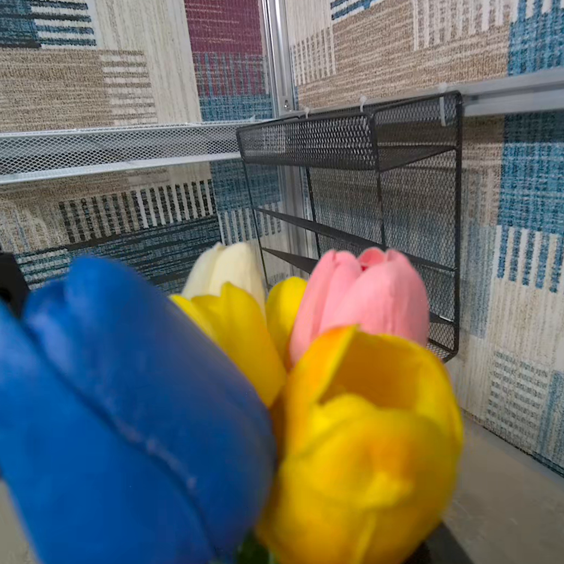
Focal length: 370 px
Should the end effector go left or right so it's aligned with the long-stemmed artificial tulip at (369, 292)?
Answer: right
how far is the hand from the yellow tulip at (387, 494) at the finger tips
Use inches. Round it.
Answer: 2 in
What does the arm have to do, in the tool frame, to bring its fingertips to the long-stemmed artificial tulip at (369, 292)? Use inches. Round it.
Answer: right: 1 in, up: 2 in, forward: 1 in
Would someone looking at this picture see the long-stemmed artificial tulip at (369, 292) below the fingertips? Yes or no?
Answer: no
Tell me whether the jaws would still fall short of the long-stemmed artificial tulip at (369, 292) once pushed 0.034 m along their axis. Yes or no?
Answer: no
